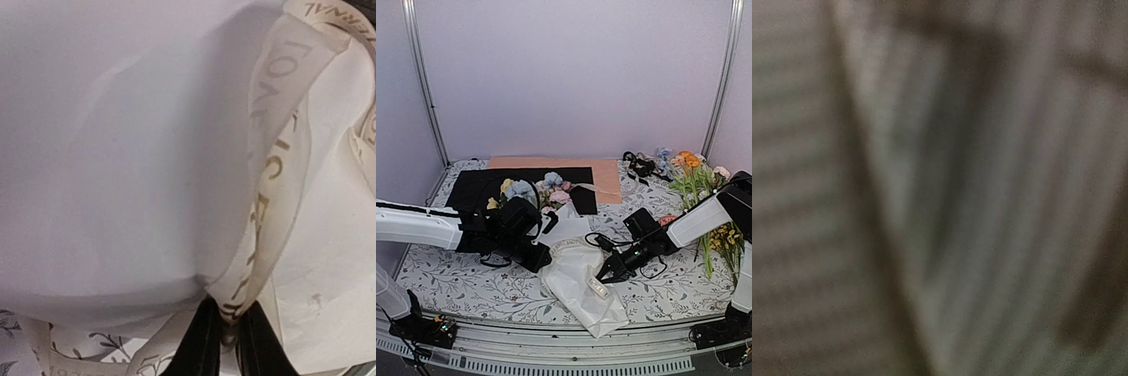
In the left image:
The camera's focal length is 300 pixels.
Sideways adjustment for the paper at [100, 126] in centimetres? No need to be exact. Just the number. Count right as positive. Answer: -6
The ribbon at [282, 190] is on the left or the right of the end effector? Answer: right
How far past the fingertips, in the pointing direction, is the paper at [100, 126] in centimetres? No need to be exact. Just the number. Answer: 6
